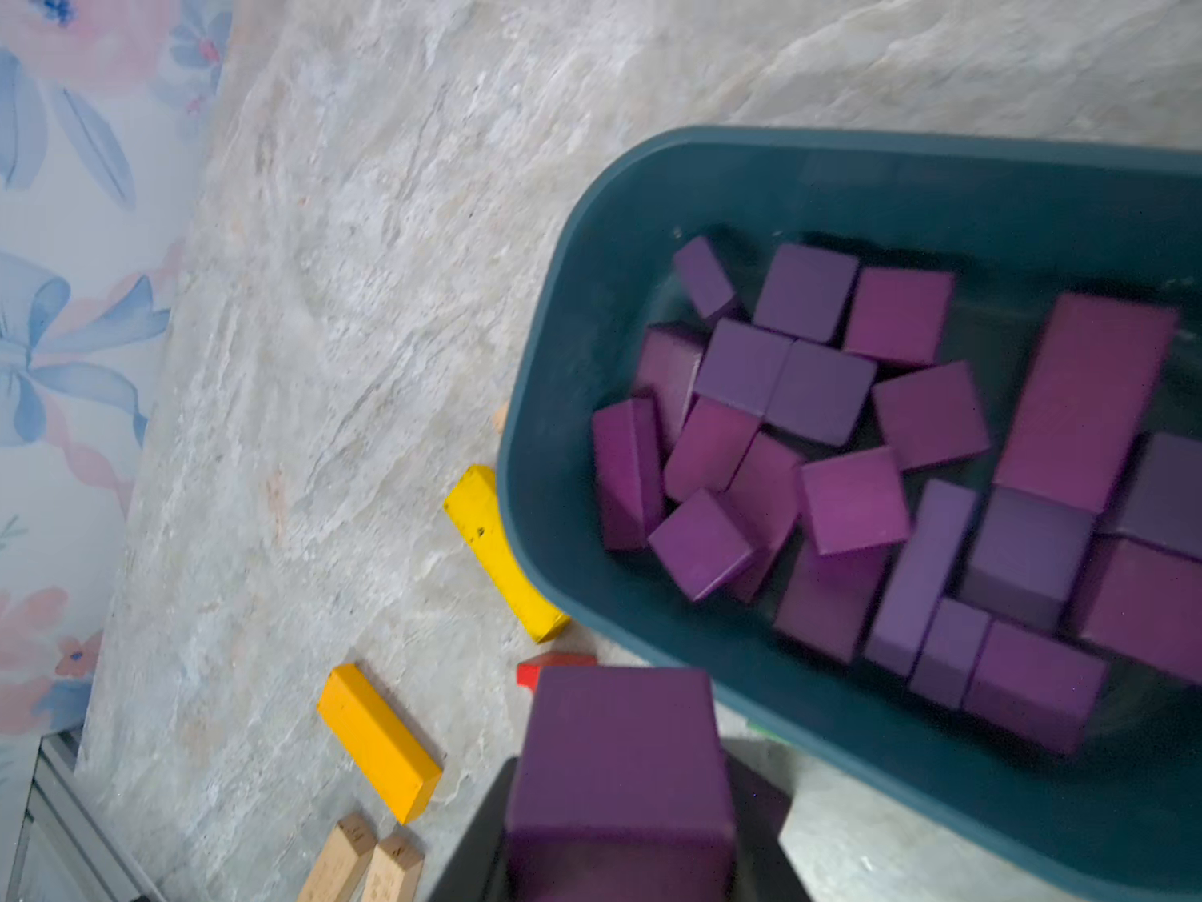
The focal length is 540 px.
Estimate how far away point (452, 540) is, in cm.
28.5
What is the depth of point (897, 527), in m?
0.17
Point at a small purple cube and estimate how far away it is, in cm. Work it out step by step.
Location: (808, 282)
Endpoints: (793, 335), (819, 248)
Apparent size = √((819 - 793)² + (335 - 248)²) = 91 px
Actual size ≈ 3.2 cm
Depth = focal length × actual size / apparent size = 540 × 3.2 / 91 = 19.0 cm
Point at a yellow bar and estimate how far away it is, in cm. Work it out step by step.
Location: (473, 498)
Endpoints: (463, 477), (546, 640)
Apparent size = √((546 - 463)² + (640 - 477)²) = 183 px
Actual size ≈ 8.4 cm
Depth = focal length × actual size / apparent size = 540 × 8.4 / 183 = 24.8 cm
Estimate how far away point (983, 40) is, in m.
0.20
